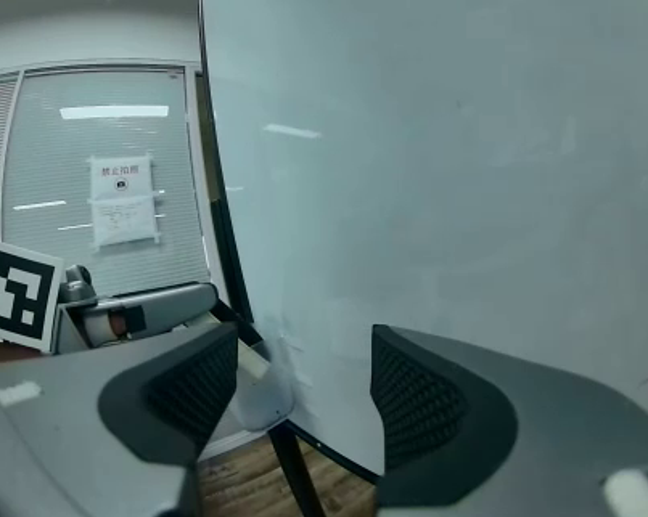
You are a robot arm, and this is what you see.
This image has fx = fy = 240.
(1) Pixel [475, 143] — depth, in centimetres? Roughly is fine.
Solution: 9 cm
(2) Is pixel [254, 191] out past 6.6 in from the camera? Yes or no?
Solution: yes
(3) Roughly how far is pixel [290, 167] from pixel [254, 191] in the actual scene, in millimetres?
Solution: 68 mm
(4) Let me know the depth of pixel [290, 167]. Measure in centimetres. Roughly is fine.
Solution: 19 cm
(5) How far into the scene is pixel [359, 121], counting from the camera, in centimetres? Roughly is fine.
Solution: 13 cm
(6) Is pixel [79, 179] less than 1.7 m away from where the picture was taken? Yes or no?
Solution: yes
